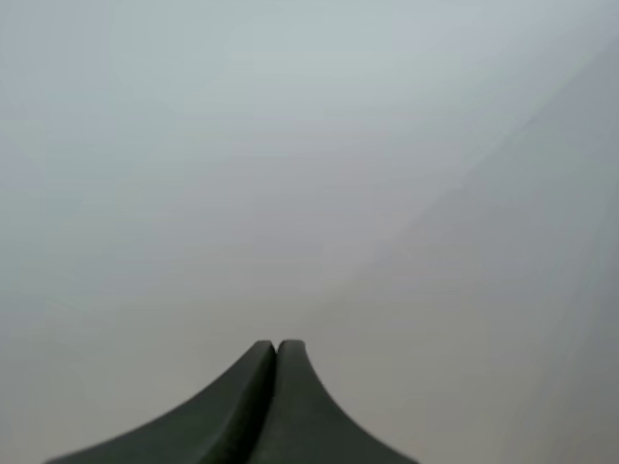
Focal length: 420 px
Estimate how far from the lens the spot at pixel (200, 352) is. Give it in centimeters. Just the number.

58.6

Estimate how far from the lens the spot at pixel (339, 371) is. Give it in centimeters. Just the number.

56.4

Estimate how far from the lens the spot at pixel (396, 229) is. Give it in centimeters. Just the number.

51.8

Estimate how far from the lens the spot at pixel (484, 148) is. Give it in centimeters. Just the number.

47.4

Estimate how far from the lens the spot at pixel (334, 442) is. Give it in centimeters. Just the number.

6.2

